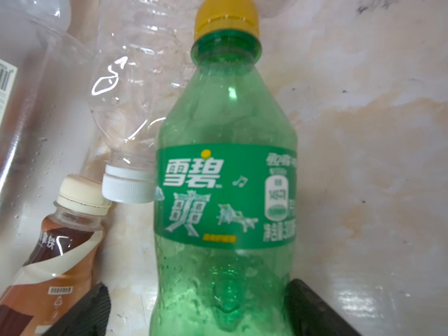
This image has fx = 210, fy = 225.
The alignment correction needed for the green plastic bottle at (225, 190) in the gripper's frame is 1cm to the right and 5cm up.
